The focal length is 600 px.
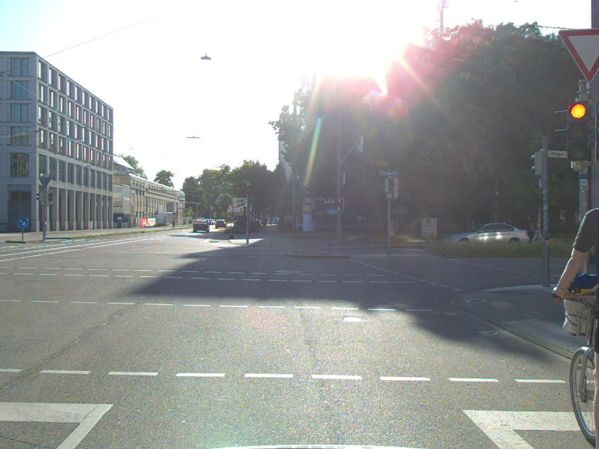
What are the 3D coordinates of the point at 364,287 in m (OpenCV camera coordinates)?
(1.61, 1.49, 15.11)

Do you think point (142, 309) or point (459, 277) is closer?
point (142, 309)

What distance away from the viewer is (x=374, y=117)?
154 ft

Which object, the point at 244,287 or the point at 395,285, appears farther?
the point at 395,285

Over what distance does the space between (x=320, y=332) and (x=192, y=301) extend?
3921mm

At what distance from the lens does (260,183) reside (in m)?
78.5

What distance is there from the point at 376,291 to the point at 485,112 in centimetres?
3261

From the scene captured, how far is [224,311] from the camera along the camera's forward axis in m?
10.6

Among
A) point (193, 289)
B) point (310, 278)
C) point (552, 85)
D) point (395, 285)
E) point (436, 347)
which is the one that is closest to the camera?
point (436, 347)

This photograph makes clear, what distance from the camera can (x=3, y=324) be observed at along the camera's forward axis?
29.2 ft

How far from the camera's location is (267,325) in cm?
935

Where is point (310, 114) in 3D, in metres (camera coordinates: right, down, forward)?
(0.89, -8.71, 50.12)

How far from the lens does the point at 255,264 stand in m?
21.2

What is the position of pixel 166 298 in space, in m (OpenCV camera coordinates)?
(-2.69, 1.42, 12.17)

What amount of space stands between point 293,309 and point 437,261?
12.8 m

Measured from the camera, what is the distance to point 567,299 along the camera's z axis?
170 inches

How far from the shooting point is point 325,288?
14459 millimetres

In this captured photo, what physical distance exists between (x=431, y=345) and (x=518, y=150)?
40.6 metres

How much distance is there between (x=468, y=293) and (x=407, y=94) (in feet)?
102

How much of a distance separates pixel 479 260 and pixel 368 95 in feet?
77.8

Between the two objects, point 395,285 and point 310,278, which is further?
point 310,278

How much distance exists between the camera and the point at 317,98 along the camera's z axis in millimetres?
51652

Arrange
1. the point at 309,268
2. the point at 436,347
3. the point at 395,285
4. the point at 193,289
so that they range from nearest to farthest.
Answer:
1. the point at 436,347
2. the point at 193,289
3. the point at 395,285
4. the point at 309,268
